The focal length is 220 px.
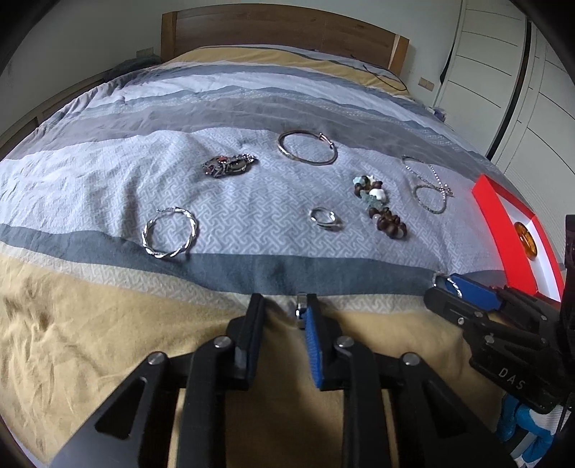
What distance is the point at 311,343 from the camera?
8.3 cm

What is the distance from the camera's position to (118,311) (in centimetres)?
9.0

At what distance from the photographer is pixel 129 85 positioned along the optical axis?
1.854ft

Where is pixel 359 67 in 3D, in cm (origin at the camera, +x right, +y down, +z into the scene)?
(46.4, -107.8, 99.0)

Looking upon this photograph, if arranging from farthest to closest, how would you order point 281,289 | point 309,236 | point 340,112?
point 340,112 > point 309,236 > point 281,289

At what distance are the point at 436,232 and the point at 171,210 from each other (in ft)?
0.75

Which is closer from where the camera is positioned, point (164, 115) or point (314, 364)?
point (314, 364)

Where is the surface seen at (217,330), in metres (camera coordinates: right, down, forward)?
(-0.031, 0.041, 0.094)

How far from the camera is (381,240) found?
0.15 meters

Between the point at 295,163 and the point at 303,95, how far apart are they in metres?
0.29

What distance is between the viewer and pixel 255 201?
0.510 feet

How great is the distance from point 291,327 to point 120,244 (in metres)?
0.12

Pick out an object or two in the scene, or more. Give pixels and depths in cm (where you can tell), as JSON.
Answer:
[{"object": "dark brooch", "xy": [228, 166], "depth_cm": 18.5}, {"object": "gemstone ring", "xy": [325, 219]}, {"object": "small silver ring", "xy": [300, 306]}, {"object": "thin bangle", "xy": [307, 148]}, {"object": "bedspread", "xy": [108, 324], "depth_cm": 8.5}, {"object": "beaded bracelet", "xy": [381, 207]}]

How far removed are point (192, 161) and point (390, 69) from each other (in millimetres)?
1834

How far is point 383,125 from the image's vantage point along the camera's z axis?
0.34 metres

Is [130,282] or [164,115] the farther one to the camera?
[164,115]

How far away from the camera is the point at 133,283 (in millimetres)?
102

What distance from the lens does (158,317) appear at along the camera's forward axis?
9.3 centimetres
